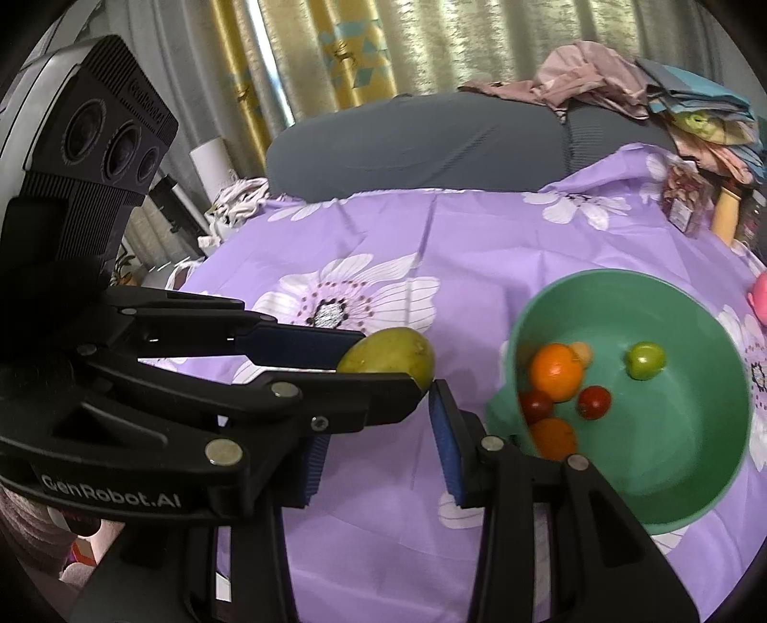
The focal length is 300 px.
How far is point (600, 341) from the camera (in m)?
0.212
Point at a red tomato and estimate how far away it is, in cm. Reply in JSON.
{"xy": [595, 401], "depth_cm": 16.9}
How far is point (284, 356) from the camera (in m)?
0.119
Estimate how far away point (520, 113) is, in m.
0.448
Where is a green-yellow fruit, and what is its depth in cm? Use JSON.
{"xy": [400, 349], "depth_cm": 10.7}
